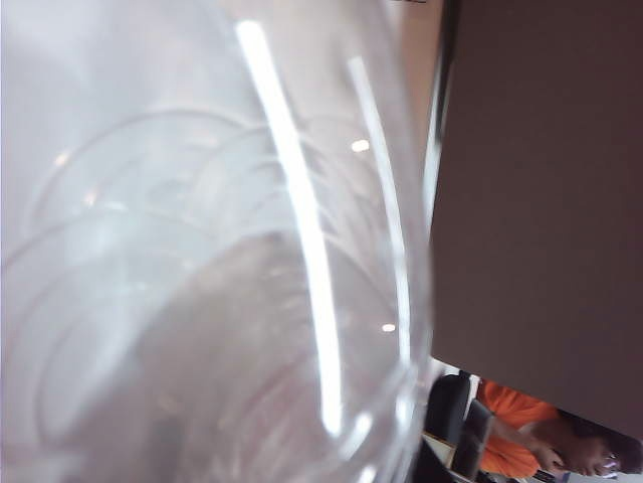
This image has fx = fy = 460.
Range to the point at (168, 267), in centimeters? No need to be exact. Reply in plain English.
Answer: The z-distance from the camera to the point at (168, 267) is 24 cm.
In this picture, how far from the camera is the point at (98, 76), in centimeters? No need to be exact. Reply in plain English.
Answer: The point at (98, 76) has a depth from the camera of 19 cm.
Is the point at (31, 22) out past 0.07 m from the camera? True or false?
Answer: true
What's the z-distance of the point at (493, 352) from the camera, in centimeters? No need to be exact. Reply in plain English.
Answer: The depth of the point at (493, 352) is 56 cm.
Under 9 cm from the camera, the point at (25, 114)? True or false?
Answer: false
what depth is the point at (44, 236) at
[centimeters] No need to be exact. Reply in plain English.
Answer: Looking through the camera, the point at (44, 236) is about 19 cm away.
